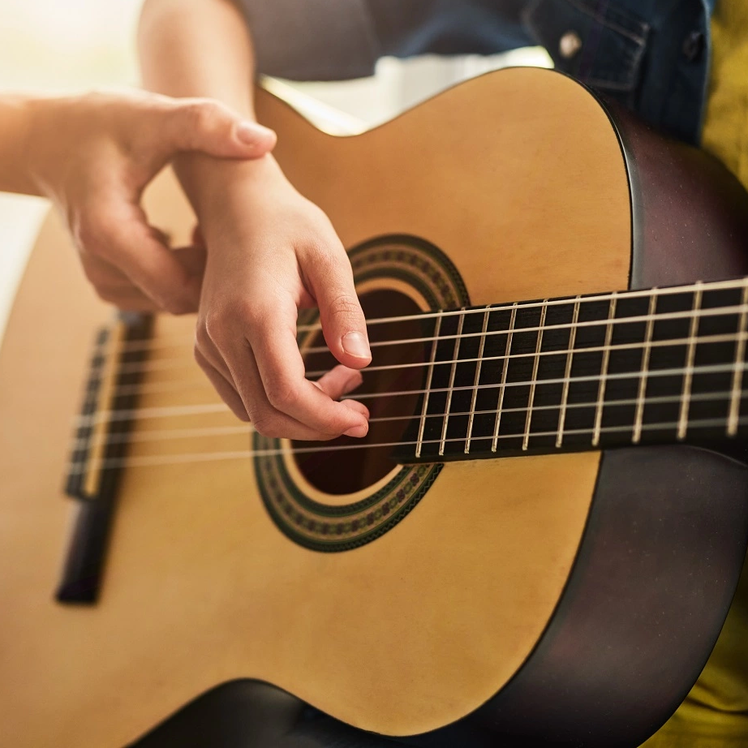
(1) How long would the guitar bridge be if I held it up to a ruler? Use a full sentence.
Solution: Taking its longest dimension, the guitar bridge measures about 15.9 centimeters.
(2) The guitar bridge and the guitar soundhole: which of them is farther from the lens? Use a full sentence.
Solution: In this photo, of the guitar bridge and the guitar soundhole, the more distant one is the guitar bridge.
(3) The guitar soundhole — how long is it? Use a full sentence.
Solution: The overall length of the guitar soundhole works out to 9.4 centimeters.
